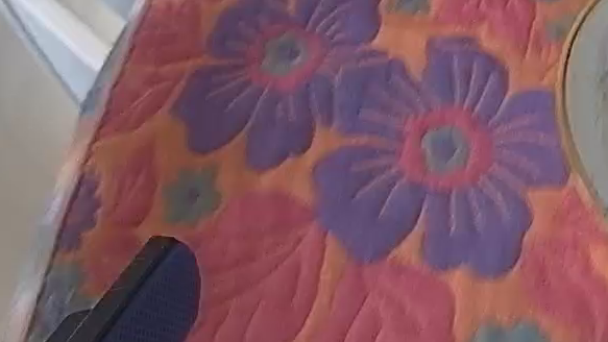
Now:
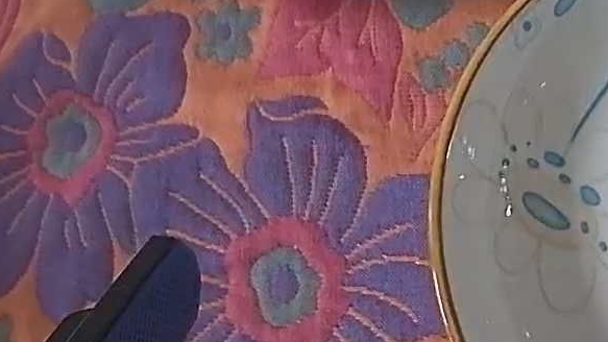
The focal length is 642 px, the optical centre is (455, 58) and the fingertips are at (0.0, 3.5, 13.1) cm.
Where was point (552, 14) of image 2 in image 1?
out of view
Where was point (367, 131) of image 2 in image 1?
[510, 60]
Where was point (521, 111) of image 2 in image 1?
out of view
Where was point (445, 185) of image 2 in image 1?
[564, 95]
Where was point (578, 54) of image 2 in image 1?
out of view
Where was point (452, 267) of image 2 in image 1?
[567, 141]
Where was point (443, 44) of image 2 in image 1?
[563, 13]
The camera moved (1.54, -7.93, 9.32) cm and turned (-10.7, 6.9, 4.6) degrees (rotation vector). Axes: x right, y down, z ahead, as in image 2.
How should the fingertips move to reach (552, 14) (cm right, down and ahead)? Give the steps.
Same point in image 1: out of view, so can't triangulate
Estimated depth ~ 20.0 cm
Right of the camera = (x - centre x) * depth / focal length = (552 - 455) * 20.0 / 642 = 3.0 cm
Down from the camera = (y - centre y) * depth / focal length = (14 - 58) * 20.0 / 642 = -1.4 cm
From the fingertips = (right, down, depth) - fingertips = (3.0, -1.4, 20.0) - (0.0, 3.5, 13.1) = (3.0, -4.9, 6.9) cm
Between the fingers? no
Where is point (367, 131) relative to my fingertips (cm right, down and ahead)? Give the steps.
Same point in image 1: (510, 60)
Lens distortion: small
With the camera's turn undone = (510, 60) rotated by (10.7, -6.9, -4.6) degrees = (428, -62)
Shift in y = -62 - 131 = -193 px
Pixels from centre = -62 - 58 = -120 px
Depth = (focal length * move down - pixels from centre * move ahead) / shift = (642 * (-7.93) - (-120) * 9.32) / (-193) = (-5091.06 - (-1118.4)) / (-193) = -3972.66 / (-193) = 20.6 cm
Right of the camera = (x - centre x) * depth / focal length = (367 - 455) * 20.6 / 642 = -2.8 cm
Down from the camera = (y - centre y) * depth / focal length = (131 - 58) * 20.6 / 642 = 2.3 cm
From the fingertips = (right, down, depth) - fingertips = (-2.8, 2.3, 20.6) - (0.0, 3.5, 13.1) = (-2.8, -1.2, 7.5) cm
Between the fingers? no
